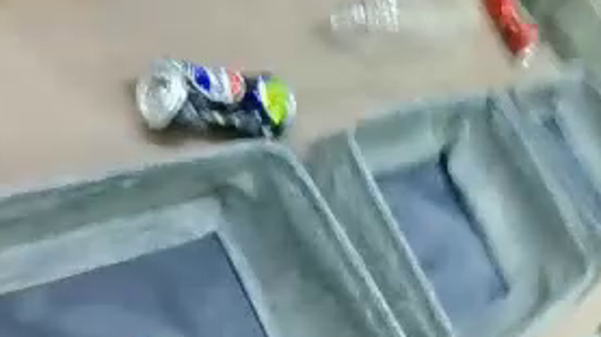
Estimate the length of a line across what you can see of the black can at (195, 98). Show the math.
Actual size ≈ 13.5 cm
Edge pixels: (134, 93), (295, 107)
Size in the image = sqrt((295 - 134)^2 + (107 - 93)^2) = 162 px
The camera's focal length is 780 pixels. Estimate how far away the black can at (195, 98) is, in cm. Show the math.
Distance from the camera = focal length * actual size / size in the image = 780 * 13.5 / 162 = 65.0 cm
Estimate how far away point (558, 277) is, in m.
0.756
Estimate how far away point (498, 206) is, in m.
0.796
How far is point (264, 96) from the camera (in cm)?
64.2
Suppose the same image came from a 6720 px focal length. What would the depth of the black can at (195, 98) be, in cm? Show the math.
Distance from the camera = focal length * actual size / size in the image = 6720 * 13.5 / 162 = 560.0 cm
